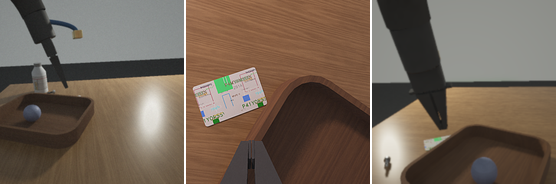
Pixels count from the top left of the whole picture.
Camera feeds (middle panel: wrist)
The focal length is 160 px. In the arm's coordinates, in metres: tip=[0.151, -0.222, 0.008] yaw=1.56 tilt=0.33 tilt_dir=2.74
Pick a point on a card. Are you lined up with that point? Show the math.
Card: at (229, 96)
Where the gripper would land: (245, 129)
Offset right in the image ≈ -0.021 m
Offset up in the image ≈ 0.044 m
Image right, in the arm's axes = (cos(yaw), sin(yaw)) = (cos(1.56), sin(1.56)) = (0.011, 1.000)
Image up, in the arm's axes = (-sin(yaw), cos(yaw)) = (-1.000, 0.011)
Move = offset right · image right + offset up · image up = -0.021 · (0.011, 1.000) + 0.044 · (-1.000, 0.011) = (-0.044, -0.021) m
Goal = tip + move = (0.151, -0.222) + (-0.044, -0.021) = (0.107, -0.243) m
Distance to move = √((-0.044)² + (-0.021)²) = 0.049 m
Lined up (within 0.02 m)? 0.049 ≥ 0.02, so no
